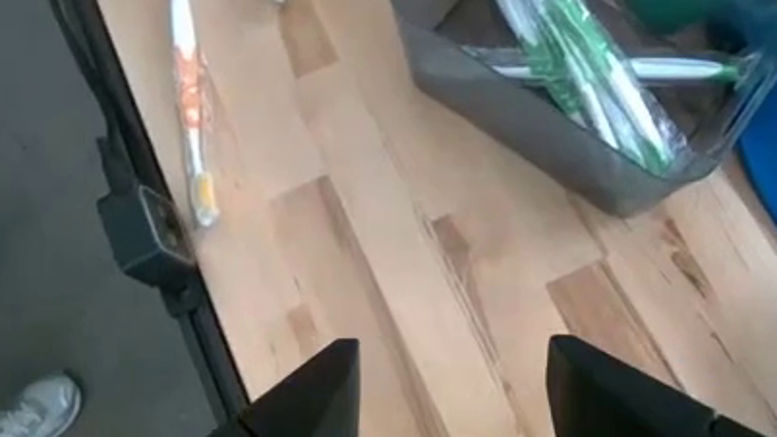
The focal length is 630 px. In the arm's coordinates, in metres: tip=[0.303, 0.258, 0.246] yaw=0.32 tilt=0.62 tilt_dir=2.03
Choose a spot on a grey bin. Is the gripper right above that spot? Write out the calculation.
Grey bin: at (687, 12)
Going straight down, the gripper lands at: (468, 397)
Error right in the picture: about 0.140 m
Error up in the picture: about 0.231 m
Picture right, in the arm's axes = (cos(yaw), sin(yaw)) = (cos(0.32), sin(0.32)) = (0.949, 0.315)
Picture up, in the arm's axes = (-sin(yaw), cos(yaw)) = (-0.315, 0.949)
Move = error right * picture right + error up * picture up = 0.140 * (0.949, 0.315) + 0.231 * (-0.315, 0.949) = (0.060, 0.263) m
Target = tip + move = (0.303, 0.258) + (0.060, 0.263) = (0.363, 0.521) m
Distance to move = sqrt(0.060^2 + 0.263^2) = 0.270 m
Lined up (within 0.02 m)? 0.270 >= 0.02, so no
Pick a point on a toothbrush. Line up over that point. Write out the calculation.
Toothbrush: at (188, 66)
Going straight down, the gripper lands at: (468, 397)
Error right in the picture: about -0.177 m
Error up in the picture: about 0.210 m
Picture right, in the arm's axes = (cos(yaw), sin(yaw)) = (cos(0.32), sin(0.32)) = (0.949, 0.315)
Picture up, in the arm's axes = (-sin(yaw), cos(yaw)) = (-0.315, 0.949)
Move = error right * picture right + error up * picture up = -0.177 * (0.949, 0.315) + 0.210 * (-0.315, 0.949) = (-0.234, 0.144) m
Target = tip + move = (0.303, 0.258) + (-0.234, 0.144) = (0.069, 0.402) m
Distance to move = sqrt((-0.234)^2 + 0.144^2) = 0.275 m
Lined up to begin with (within 0.02 m)? 0.275 >= 0.02, so no
